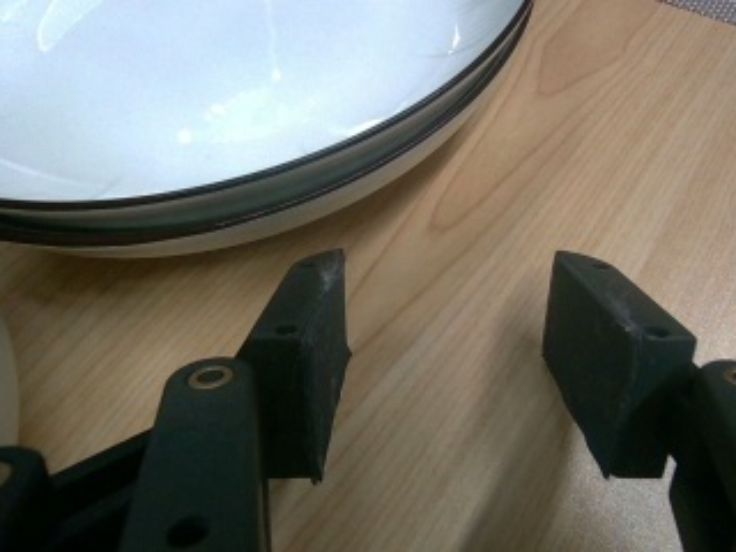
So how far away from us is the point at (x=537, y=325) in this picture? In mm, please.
Estimated at 109 millimeters.

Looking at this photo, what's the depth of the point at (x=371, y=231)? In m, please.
I'd estimate 0.127 meters.

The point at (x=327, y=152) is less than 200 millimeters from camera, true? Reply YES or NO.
YES.

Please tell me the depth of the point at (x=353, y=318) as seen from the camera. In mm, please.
115 millimeters or so.

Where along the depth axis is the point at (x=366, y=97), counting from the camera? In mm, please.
133 millimeters, roughly.

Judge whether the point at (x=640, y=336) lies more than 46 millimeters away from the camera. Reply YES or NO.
YES.

